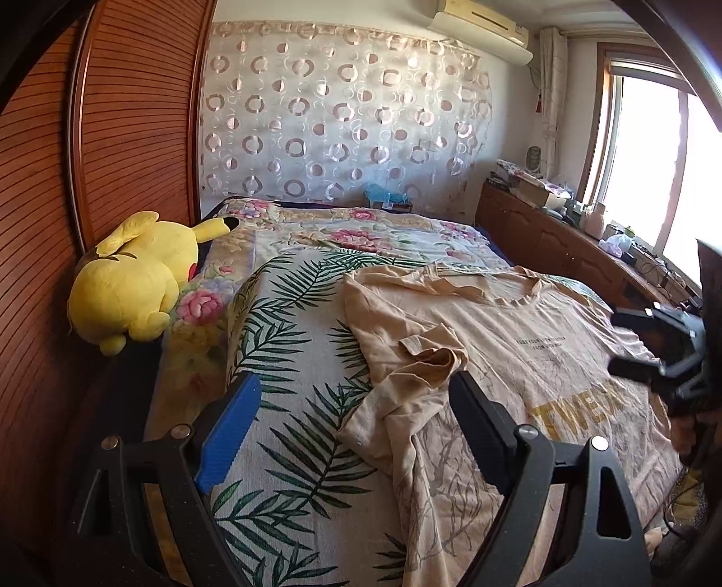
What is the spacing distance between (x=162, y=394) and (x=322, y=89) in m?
1.997

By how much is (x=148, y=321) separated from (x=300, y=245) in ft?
2.262

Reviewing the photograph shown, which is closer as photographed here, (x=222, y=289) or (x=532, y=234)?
(x=222, y=289)

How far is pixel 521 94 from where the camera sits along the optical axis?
1.556 meters

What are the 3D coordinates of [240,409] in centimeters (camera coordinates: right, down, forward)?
(-4.2, 3.9, 9.2)

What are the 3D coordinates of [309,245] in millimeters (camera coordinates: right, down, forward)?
(-168, -219, 1029)

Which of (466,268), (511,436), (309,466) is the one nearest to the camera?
(511,436)

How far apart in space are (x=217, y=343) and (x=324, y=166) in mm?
1723

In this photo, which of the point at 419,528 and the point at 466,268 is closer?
the point at 419,528

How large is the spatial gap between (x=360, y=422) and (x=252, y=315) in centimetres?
15.9

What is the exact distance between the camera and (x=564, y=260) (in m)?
1.301

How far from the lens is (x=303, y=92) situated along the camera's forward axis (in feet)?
4.938

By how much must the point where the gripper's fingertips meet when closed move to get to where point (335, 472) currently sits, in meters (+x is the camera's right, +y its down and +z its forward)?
(-0.012, 0.074, 0.028)

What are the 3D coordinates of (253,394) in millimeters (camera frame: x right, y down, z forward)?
(-42, 37, 106)

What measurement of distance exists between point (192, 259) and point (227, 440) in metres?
0.619

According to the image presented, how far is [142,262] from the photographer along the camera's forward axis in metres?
0.443

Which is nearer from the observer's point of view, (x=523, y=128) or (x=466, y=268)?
(x=466, y=268)

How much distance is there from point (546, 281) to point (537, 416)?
1.066 ft

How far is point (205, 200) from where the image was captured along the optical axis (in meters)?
1.837

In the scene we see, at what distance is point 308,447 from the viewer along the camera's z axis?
17.1 centimetres

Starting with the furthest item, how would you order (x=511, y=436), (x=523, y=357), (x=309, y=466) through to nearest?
1. (x=523, y=357)
2. (x=309, y=466)
3. (x=511, y=436)

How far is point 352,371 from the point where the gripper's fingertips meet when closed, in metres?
0.104

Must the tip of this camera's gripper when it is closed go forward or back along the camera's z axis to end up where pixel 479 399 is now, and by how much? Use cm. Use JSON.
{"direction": "back", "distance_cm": 4.2}

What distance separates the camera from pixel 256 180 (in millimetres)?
1831

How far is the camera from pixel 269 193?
6.262 ft

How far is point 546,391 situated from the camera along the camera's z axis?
22.4 cm

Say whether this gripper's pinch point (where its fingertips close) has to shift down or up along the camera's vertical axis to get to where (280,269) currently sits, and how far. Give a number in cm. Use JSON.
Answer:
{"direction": "up", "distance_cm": 7.9}
